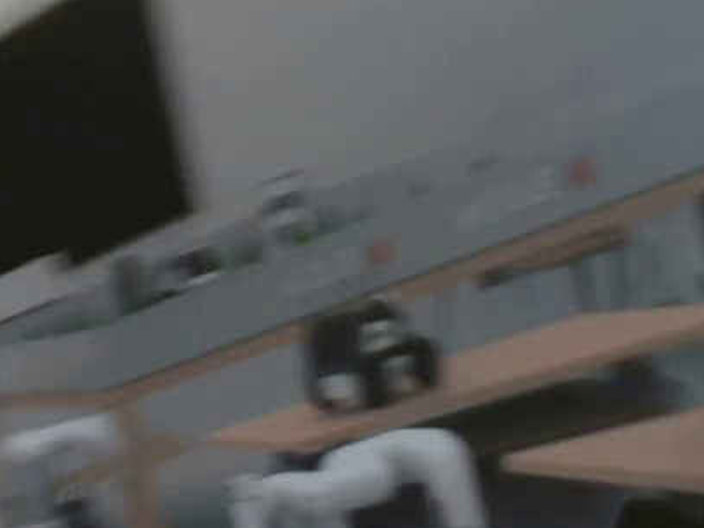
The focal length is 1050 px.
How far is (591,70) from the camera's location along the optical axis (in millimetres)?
609

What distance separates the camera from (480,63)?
0.512 meters

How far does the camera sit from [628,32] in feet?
2.182

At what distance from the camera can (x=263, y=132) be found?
0.462 meters

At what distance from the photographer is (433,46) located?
0.485 meters

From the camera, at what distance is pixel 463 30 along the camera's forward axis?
0.507 metres

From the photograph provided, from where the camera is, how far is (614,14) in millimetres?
655

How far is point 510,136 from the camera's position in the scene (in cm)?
51.5
